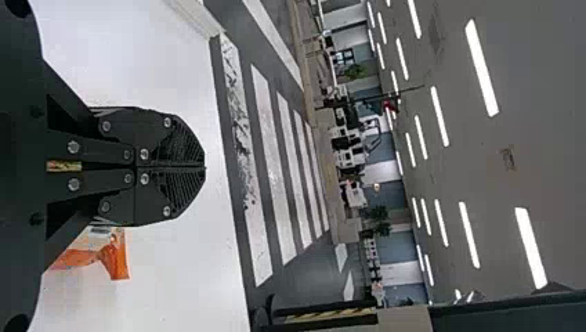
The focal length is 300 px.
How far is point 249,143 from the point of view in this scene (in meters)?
2.861

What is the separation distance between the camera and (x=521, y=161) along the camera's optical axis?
3322 mm

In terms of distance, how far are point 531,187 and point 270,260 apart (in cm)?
290.3

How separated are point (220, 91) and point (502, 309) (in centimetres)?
228.4

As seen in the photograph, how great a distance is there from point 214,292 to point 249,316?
1.916 meters

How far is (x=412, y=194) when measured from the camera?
12.275 metres

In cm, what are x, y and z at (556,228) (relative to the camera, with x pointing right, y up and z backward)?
(253.6, -63.0, -291.9)

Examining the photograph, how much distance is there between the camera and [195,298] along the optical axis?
0.435m

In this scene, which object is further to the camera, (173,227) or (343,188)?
(343,188)

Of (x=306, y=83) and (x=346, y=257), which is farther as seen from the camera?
(x=346, y=257)

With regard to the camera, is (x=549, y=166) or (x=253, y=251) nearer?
(x=253, y=251)

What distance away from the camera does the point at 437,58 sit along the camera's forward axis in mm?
5565

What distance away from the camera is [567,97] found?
2.429 metres

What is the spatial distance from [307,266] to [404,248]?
1151.3 cm

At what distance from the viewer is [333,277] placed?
5.668 m

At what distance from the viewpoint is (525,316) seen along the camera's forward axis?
1.259 m

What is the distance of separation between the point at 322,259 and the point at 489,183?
280.6 cm

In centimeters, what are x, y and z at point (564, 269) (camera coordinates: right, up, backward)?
(261.7, -102.4, -292.4)

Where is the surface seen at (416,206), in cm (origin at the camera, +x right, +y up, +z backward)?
(466.5, -165.1, -1175.2)

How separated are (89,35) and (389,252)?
1527.1 cm

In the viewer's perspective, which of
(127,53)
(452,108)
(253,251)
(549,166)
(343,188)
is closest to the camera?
(127,53)

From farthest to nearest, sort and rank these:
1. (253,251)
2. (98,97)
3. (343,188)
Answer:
(343,188)
(253,251)
(98,97)

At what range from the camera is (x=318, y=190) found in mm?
6001
